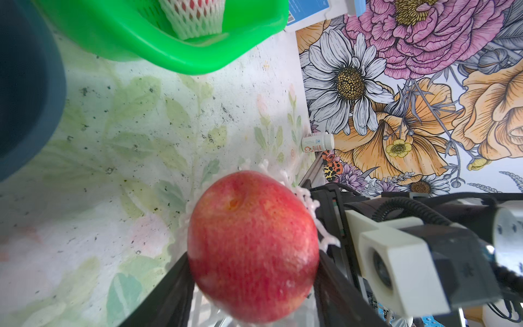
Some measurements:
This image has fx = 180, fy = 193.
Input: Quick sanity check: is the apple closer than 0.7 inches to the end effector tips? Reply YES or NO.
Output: NO
